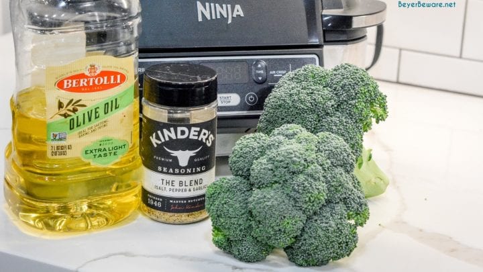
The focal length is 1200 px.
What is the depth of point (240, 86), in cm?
120.8
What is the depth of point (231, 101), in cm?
120.5
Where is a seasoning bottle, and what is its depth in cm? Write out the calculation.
Pixel: (178, 141)
Endpoints: (174, 223), (181, 64)
Apparent size = sqrt((181 - 174)^2 + (223 - 64)^2) = 159 px
Physical size ≈ 14.5 cm
Distance = focal length * physical size / apparent size = 1200 * 14.5 / 159 = 109.4 cm
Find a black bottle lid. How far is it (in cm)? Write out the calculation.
Pixel: (180, 84)
Endpoints: (143, 83), (217, 86)
Apparent size = sqrt((217 - 143)^2 + (86 - 83)^2) = 74 px
Physical size ≈ 6.6 cm
Distance = focal length * physical size / apparent size = 1200 * 6.6 / 74 = 107.0 cm
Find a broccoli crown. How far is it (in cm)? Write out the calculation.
Pixel: (289, 198)
Endpoints: (210, 214), (359, 185)
Apparent size = sqrt((359 - 210)^2 + (214 - 185)^2) = 152 px
Physical size ≈ 13.3 cm
Distance = focal length * physical size / apparent size = 1200 * 13.3 / 152 = 105.0 cm
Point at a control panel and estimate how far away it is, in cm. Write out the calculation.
Pixel: (241, 77)
Endpoints: (140, 78), (318, 64)
Apparent size = sqrt((318 - 140)^2 + (78 - 64)^2) = 179 px
Physical size ≈ 18.0 cm
Distance = focal length * physical size / apparent size = 1200 * 18.0 / 179 = 120.7 cm
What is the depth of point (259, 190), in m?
1.044
